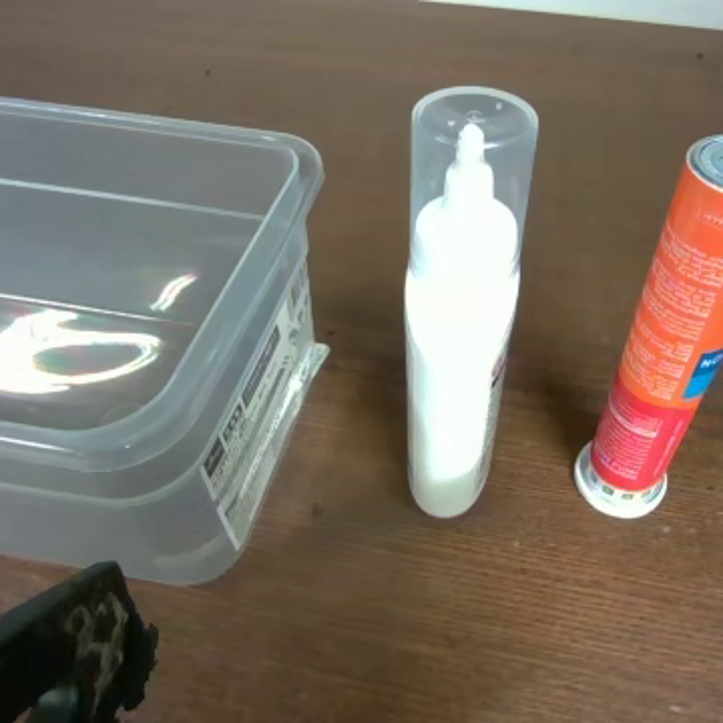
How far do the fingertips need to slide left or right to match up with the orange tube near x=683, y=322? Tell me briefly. Just about 6.3 cm right.
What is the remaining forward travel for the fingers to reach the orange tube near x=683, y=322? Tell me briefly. 9.0 cm or so.
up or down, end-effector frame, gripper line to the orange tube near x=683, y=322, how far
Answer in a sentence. The orange tube near x=683, y=322 is 0.8 cm up.
